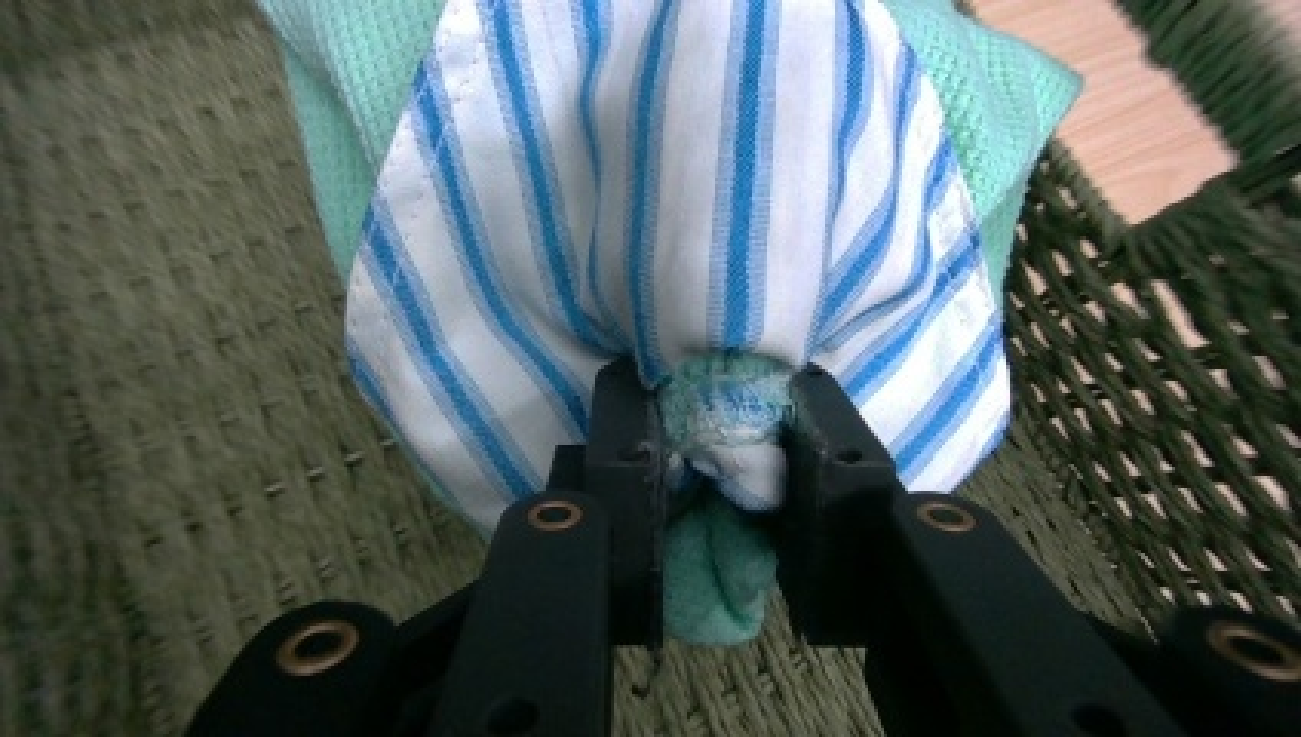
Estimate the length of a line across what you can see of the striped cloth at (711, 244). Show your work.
Physical size ≈ 9.6 cm
Opposite edges: (352, 273), (979, 223)
Size in the image = √((979 - 352)² + (273 - 223)²) = 629 px
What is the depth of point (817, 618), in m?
0.080
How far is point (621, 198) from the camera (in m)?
0.087
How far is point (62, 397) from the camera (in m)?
0.178
